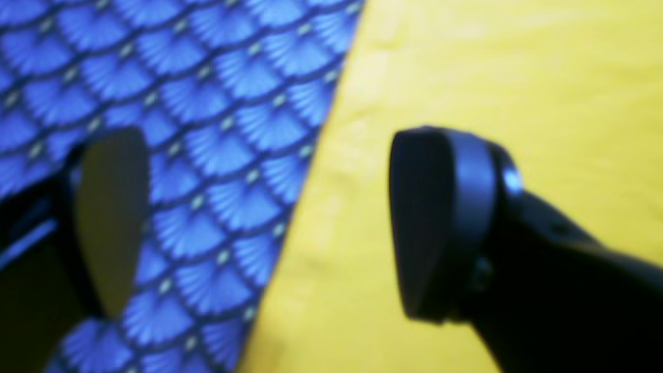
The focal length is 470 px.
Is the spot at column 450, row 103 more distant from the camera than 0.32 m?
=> no
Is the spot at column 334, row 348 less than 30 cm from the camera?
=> yes
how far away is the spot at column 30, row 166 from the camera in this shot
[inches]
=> about 7.6 in
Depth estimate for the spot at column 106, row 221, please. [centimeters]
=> about 8.5 cm
